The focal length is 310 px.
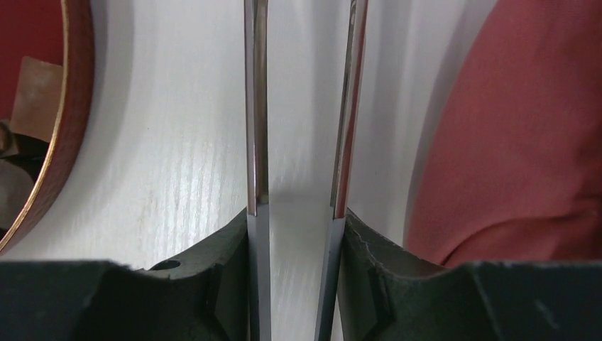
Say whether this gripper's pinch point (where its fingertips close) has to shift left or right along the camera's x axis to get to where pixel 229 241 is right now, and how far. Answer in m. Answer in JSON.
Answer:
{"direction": "left", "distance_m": 0.020}

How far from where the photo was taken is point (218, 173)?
159mm

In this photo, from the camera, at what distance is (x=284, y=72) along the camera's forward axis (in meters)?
0.151

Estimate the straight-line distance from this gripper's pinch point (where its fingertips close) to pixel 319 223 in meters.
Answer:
0.017

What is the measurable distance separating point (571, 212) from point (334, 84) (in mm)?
105

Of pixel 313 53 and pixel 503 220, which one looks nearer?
pixel 503 220

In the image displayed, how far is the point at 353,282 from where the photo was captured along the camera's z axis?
9.3 cm

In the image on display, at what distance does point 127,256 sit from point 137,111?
79 mm

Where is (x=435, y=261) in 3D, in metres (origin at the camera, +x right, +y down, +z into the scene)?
(0.059, 0.039, 0.132)

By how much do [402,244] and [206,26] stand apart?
0.481 ft

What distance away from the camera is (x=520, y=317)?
3.1cm

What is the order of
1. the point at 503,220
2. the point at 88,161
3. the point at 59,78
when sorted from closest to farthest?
the point at 503,220
the point at 59,78
the point at 88,161

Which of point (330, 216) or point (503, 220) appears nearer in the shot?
point (503, 220)

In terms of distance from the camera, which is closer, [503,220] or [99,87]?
[503,220]

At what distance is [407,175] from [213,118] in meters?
0.102

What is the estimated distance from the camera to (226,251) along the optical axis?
0.280 ft

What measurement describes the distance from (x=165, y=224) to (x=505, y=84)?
169mm

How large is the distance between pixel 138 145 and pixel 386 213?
133mm

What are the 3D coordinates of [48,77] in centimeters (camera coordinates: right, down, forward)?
(-11.6, -4.4, 14.0)

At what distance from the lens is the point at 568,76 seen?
0.332 feet

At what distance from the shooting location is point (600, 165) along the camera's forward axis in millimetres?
98

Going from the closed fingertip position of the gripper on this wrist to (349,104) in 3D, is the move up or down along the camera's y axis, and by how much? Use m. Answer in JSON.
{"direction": "up", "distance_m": 0.049}

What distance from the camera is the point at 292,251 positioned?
0.525ft

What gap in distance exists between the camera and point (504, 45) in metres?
0.114

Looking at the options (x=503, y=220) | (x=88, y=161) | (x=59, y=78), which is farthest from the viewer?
(x=88, y=161)

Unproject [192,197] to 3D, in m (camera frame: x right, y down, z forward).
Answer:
(-0.057, 0.014, 0.161)

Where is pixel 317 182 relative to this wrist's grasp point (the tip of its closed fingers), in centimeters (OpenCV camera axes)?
(1.1, -1.1, 0.6)
